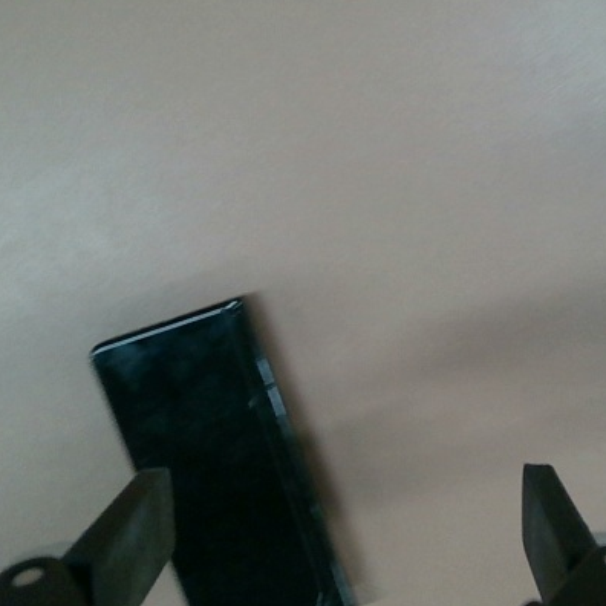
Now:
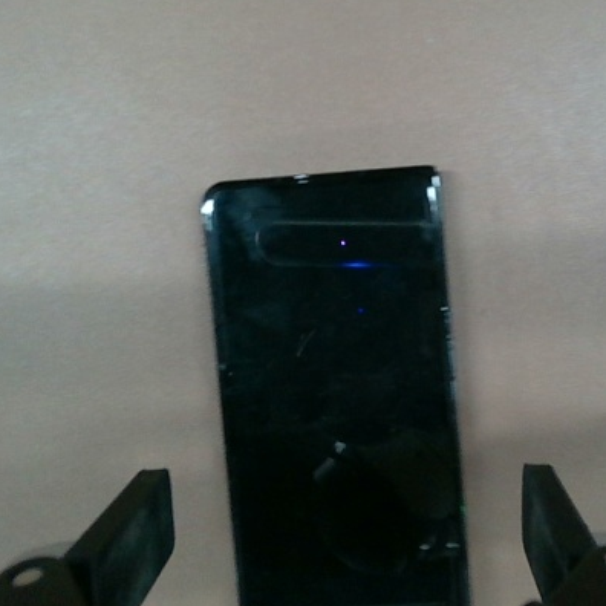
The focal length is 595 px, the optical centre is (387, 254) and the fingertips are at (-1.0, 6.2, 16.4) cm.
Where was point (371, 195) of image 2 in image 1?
[198, 330]
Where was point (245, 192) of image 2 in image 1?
[115, 347]
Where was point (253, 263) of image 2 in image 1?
[133, 393]
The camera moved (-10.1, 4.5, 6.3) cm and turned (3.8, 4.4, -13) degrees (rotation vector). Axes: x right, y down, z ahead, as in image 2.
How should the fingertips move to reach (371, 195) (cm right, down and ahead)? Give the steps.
Match in image 1: (198, 330)
Lens distortion: small
Corrected for the turn = (198, 330) rotated by (-3.8, -4.4, 13) degrees = (127, 321)
Parallax in x = 127 − 371 = -244 px
Pixels from centre = 127 − 387 = -260 px
Depth = (focal length × move right − pixels from centre × move ahead) ÷ parallax = (595 × (-10.1) − (-260) × 6.3) ÷ (-244) = (-6009.5 − (-1638)) ÷ (-244) = -4371.5 ÷ (-244) = 17.9 cm
Right of the camera = (x − centre x) × depth ÷ focal length = (371 − 387) × 17.9 ÷ 595 = -0.5 cm
Down from the camera = (y − centre y) × depth ÷ focal length = (195 − 254) × 17.9 ÷ 595 = -1.8 cm
From the fingertips = (right, down, depth) − fingertips = (-0.5, -1.8, 17.9) − (-1.0, 6.2, 16.4) = (0.5, -8.0, 1.5) cm
If I closed now, would that point be between the fingertips? no
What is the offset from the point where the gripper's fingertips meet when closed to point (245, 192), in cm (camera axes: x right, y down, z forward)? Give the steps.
Match in image 1: (115, 347)
Lens distortion: small
Corrected for the turn = (115, 347) rotated by (-3.8, -4.4, 13) degrees = (36, 320)
Parallax in x = 36 − 245 = -209 px
Pixels from centre = 36 − 387 = -351 px
Depth = (focal length × move right − pixels from centre × move ahead) ÷ parallax = (595 × (-10.1) − (-351) × 6.3) ÷ (-209) = (-6009.5 − (-2211.3)) ÷ (-209) = -3798.2 ÷ (-209) = 18.2 cm
Right of the camera = (x − centre x) × depth ÷ focal length = (245 − 387) × 18.2 ÷ 595 = -4.3 cm
Down from the camera = (y − centre y) × depth ÷ focal length = (192 − 254) × 18.2 ÷ 595 = -1.9 cm
From the fingertips = (right, down, depth) − fingertips = (-4.3, -1.9, 18.2) − (-1.0, 6.2, 16.4) = (-3.3, -8.1, 1.8) cm
If I closed now, would that point be between the fingertips? no
